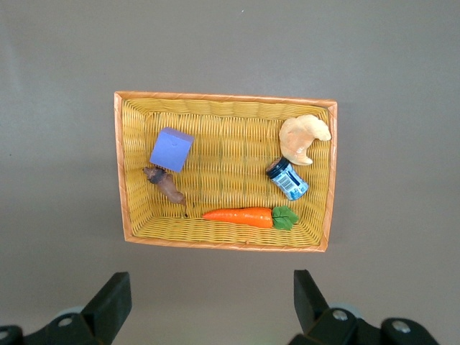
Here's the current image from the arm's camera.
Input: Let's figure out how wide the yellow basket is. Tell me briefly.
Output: The breadth of the yellow basket is about 39.5cm.
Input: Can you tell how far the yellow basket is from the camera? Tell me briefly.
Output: The yellow basket sits 54.9cm from the camera.
